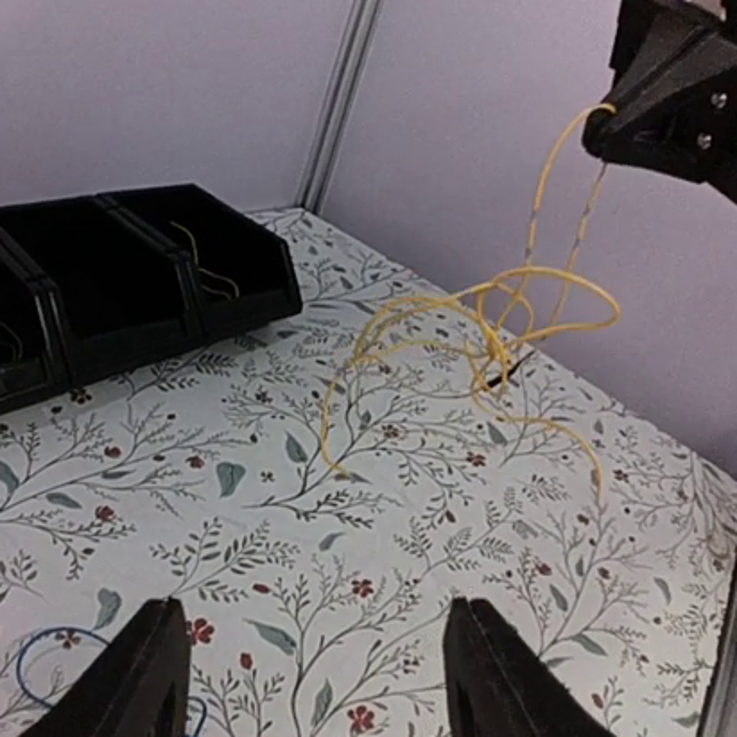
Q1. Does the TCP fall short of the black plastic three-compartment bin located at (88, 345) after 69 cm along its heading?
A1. no

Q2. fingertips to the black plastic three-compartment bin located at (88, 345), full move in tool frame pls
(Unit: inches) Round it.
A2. 6 in to the left, 4 in down, 11 in forward

